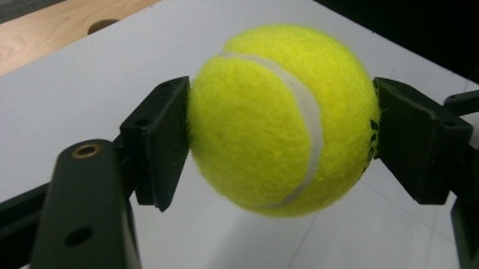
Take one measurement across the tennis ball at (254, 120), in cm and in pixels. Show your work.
Real size ≈ 6.4 cm
Opposite edges: (188, 120), (378, 120)
Size in pixels = 378 − 188 = 190 px
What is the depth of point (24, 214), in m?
0.065
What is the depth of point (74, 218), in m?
0.052
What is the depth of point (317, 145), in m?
0.079
